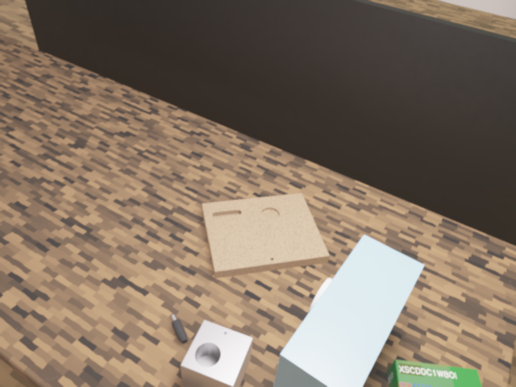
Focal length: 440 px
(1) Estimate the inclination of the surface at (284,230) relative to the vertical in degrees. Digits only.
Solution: 90
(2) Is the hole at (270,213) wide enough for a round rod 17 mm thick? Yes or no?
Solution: yes
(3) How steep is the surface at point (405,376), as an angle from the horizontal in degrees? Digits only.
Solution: 0
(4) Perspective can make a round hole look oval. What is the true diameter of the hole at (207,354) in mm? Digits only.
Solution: 30
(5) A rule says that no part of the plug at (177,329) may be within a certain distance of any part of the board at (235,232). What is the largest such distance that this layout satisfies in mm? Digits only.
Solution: 83
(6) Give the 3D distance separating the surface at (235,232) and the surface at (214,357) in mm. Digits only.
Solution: 213
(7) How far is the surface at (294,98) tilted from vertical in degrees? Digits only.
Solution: 0
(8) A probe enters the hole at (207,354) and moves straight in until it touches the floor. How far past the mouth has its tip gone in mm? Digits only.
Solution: 30
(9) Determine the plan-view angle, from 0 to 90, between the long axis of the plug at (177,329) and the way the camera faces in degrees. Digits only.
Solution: 33
